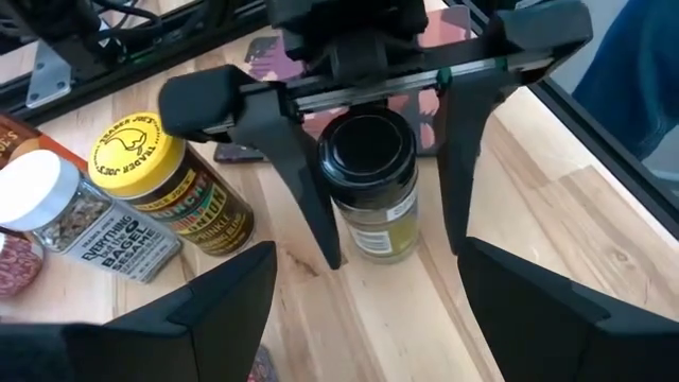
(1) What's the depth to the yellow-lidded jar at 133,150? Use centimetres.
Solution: 17.5cm or so.
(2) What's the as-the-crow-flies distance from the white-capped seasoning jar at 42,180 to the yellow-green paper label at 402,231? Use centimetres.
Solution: It comes to 19.2cm.
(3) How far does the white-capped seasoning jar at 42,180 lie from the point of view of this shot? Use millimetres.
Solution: Roughly 178mm.
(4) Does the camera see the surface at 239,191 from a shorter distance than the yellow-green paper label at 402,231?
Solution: no
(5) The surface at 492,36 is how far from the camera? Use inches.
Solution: 5.6in or so.
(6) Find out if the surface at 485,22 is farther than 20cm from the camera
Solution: yes
